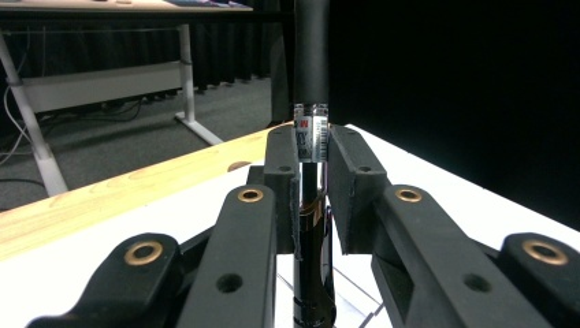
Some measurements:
Next, the distance between pixel (495, 56) and pixel (413, 105). In cm, please. Around 22.7 cm, point to point.
Is pixel (51, 299) or is pixel (505, 88) the farther one from the camera? That's pixel (505, 88).
Pixel (453, 160) is less than 200 cm from camera, true? Answer yes or no. Yes.
Distance of pixel (156, 140) from the lens in cm? Roughly 166.3 cm from the viewpoint.
In three-dimensional space, how far apart are pixel (51, 299) and pixel (156, 140) in cm? ~155.0 cm
which of pixel (55, 294) and pixel (495, 56) does the camera see from farther away Pixel (495, 56), I'd say.
